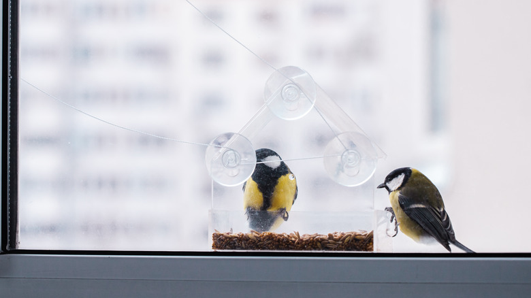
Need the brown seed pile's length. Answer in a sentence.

The real-world length of the brown seed pile comes to approximately 5.8 inches.

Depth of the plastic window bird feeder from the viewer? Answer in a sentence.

The camera sees the plastic window bird feeder at a depth of 24.7 inches.

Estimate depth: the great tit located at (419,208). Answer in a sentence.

The camera is separated from the great tit located at (419,208) by 23.6 inches.

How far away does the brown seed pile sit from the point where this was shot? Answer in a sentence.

The brown seed pile lies at roughly 23.3 inches from the camera.

